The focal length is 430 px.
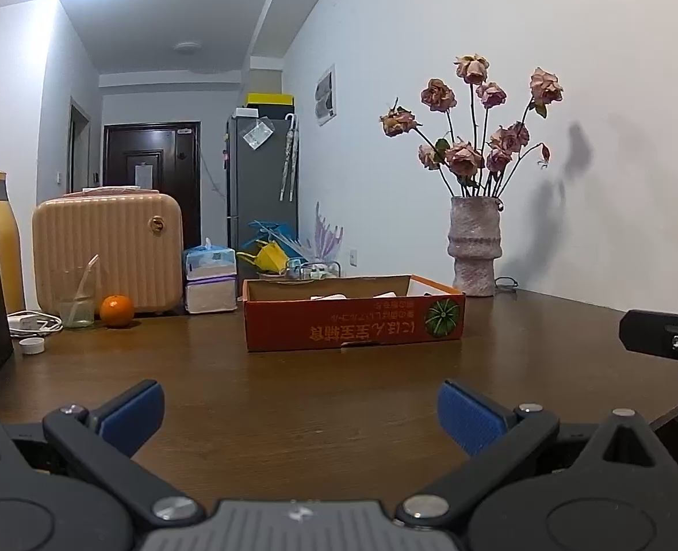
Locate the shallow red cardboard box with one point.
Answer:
(352,322)

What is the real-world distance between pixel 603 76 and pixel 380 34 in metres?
1.346

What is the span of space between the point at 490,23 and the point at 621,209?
0.717 metres

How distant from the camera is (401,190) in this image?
1790 millimetres

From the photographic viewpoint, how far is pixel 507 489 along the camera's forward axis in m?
0.063

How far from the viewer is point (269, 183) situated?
3364 mm

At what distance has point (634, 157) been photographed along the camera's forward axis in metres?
0.733

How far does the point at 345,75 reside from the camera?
7.508 ft

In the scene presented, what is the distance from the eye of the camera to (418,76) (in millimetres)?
1568

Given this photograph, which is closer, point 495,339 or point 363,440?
point 363,440

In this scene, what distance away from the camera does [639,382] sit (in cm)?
41.1

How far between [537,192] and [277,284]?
0.730m

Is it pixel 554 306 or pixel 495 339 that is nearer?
pixel 495 339

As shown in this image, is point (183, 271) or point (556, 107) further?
point (556, 107)

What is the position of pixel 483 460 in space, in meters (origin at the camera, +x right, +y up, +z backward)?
(0.029, -0.036, -0.075)

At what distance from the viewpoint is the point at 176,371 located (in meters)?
0.482

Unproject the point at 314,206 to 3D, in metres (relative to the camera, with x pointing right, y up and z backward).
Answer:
(-0.174, 0.496, -3.047)

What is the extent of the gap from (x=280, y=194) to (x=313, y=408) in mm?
3135

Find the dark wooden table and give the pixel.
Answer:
(281, 382)
